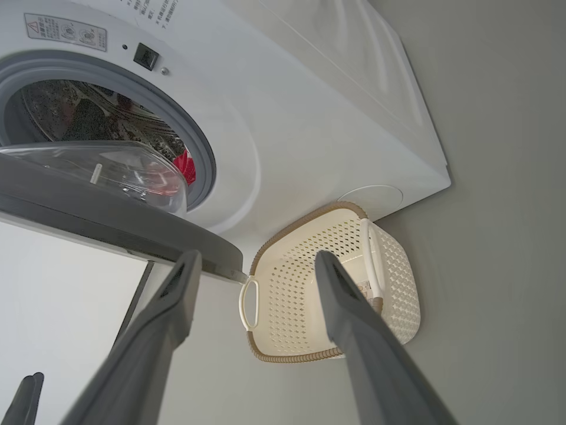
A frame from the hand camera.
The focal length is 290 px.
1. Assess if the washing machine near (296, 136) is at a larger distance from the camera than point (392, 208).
no
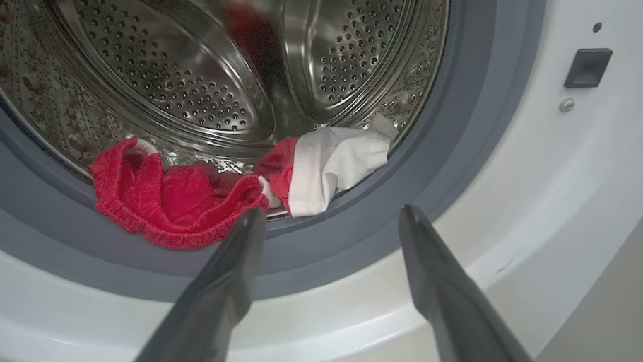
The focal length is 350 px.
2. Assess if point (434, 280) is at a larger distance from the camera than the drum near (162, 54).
no
